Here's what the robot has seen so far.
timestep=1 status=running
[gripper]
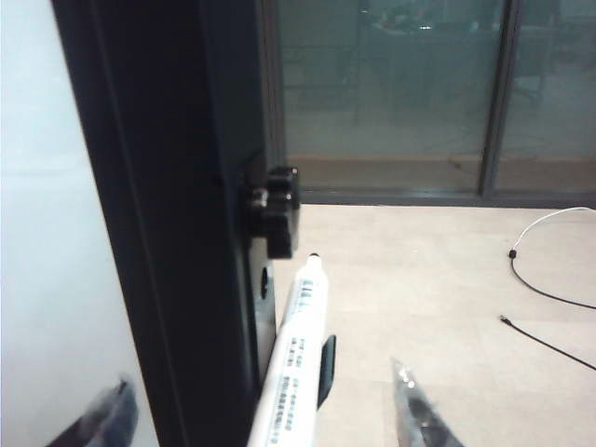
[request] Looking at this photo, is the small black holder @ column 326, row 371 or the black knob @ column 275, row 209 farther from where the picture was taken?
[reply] The small black holder
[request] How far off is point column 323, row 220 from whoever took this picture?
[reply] Roughly 208.5cm
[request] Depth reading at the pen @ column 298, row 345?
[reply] Roughly 12.6cm
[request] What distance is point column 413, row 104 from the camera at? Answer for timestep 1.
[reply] Roughly 198.4cm
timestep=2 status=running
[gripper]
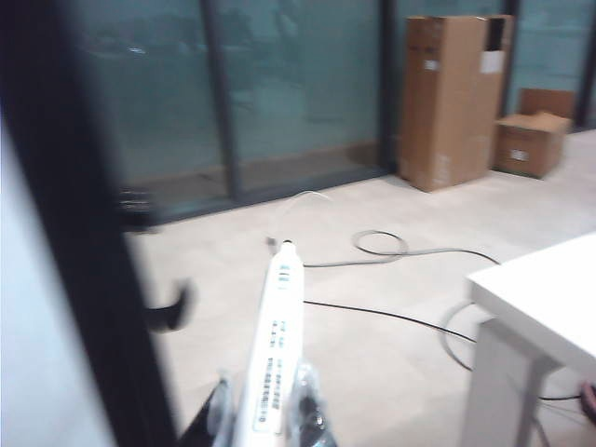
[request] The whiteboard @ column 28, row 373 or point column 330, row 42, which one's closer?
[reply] The whiteboard @ column 28, row 373
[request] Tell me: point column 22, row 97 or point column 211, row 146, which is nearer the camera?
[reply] Point column 22, row 97
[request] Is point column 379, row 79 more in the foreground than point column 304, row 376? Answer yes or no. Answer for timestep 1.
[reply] No
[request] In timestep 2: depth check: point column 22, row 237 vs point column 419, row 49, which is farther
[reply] Point column 419, row 49
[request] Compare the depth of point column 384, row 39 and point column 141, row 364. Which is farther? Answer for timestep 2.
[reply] Point column 384, row 39
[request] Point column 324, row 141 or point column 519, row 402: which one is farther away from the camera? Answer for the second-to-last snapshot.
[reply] Point column 324, row 141
